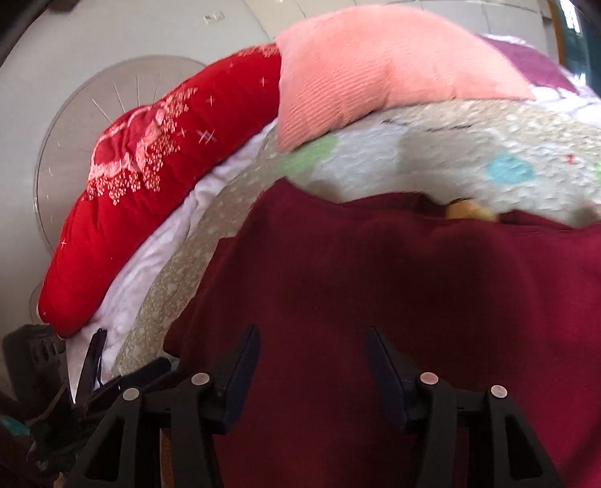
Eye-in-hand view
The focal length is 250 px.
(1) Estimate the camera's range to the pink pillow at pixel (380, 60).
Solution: About 9.6 in
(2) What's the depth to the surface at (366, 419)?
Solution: About 3.9 in
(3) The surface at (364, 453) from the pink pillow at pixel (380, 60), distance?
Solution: About 15.2 in
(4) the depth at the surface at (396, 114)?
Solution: About 11.6 in
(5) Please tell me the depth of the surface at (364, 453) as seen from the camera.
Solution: About 3.4 in
